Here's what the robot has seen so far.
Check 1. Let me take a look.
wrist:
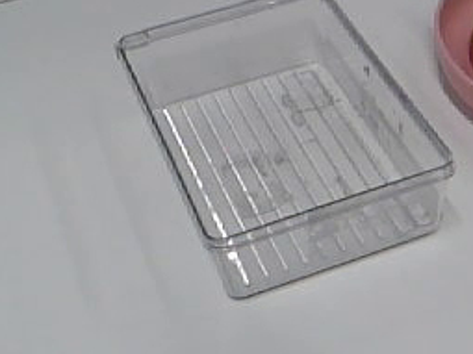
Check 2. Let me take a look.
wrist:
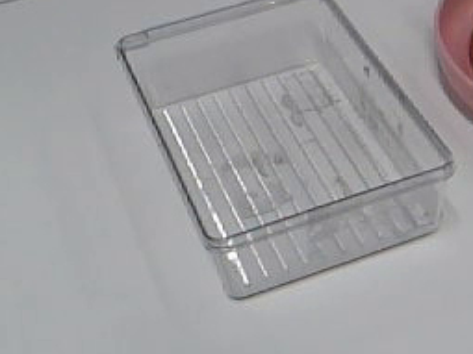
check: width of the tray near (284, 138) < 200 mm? Yes.
